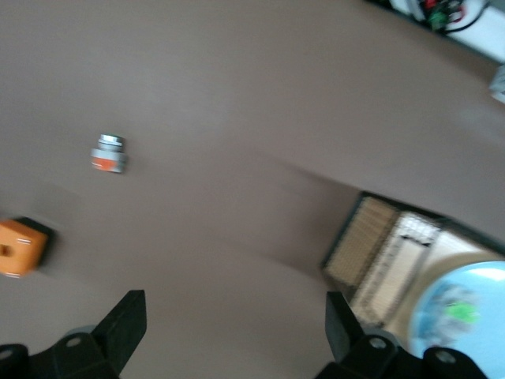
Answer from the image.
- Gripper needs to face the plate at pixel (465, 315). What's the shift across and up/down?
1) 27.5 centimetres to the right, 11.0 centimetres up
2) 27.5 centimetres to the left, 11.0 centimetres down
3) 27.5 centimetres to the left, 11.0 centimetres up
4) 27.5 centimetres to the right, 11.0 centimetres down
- 4)
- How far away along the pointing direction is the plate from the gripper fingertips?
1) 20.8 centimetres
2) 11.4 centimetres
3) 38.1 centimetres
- 1)
